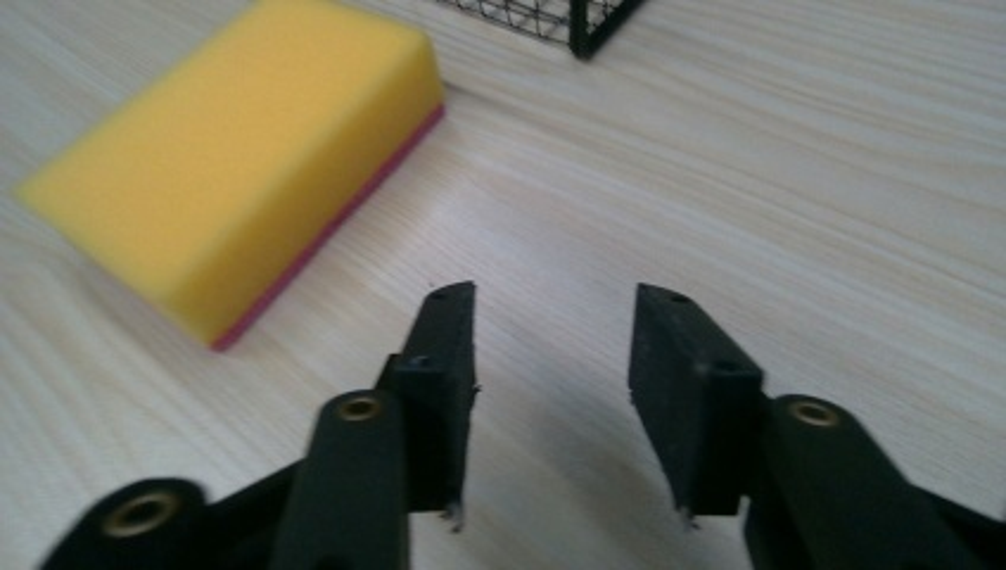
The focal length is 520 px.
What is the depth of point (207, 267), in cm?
13.1
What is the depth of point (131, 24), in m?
0.23
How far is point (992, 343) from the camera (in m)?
0.12
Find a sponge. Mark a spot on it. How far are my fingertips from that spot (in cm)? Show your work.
Where the fingertips would meet: pixel (542, 314), depth ≈ 11.2 cm
Sponge: pixel (200, 193), depth ≈ 13.7 cm
Ahead = object depth - fingertip depth = 13.7 - 11.2 = 2.5 cm
Right of the fingertips ≈ -9.0 cm
Down from the fingertips ≈ -3.1 cm
Total distance = √(ahead² + right² + down²) = √(2.5² + (-9.0)² + (-3.1)²) = 9.8 cm
